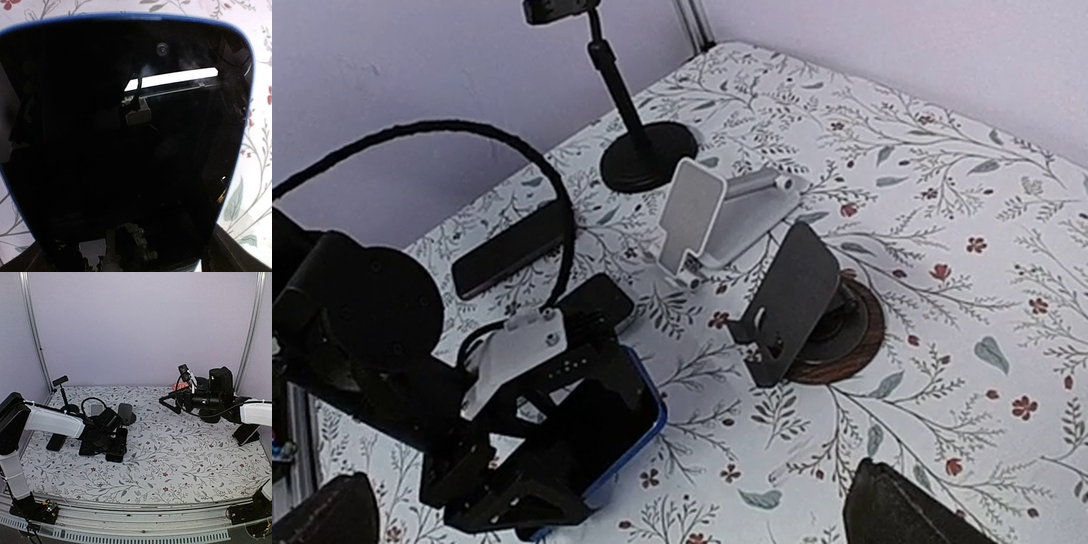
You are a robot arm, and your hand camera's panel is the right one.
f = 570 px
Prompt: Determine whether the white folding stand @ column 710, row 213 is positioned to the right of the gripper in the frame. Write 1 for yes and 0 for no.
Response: 1

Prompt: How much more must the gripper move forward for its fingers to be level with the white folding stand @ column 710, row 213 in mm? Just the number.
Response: 340

